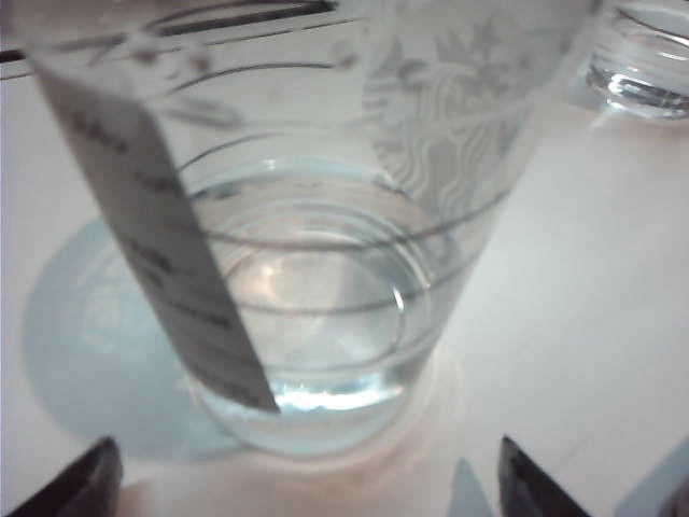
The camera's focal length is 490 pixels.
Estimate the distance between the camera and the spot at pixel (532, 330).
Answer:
6.1 inches
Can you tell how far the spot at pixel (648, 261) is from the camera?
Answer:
7.0 inches
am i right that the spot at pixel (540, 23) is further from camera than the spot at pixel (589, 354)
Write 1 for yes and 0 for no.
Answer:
1
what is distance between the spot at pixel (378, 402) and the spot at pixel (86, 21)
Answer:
11.6 inches
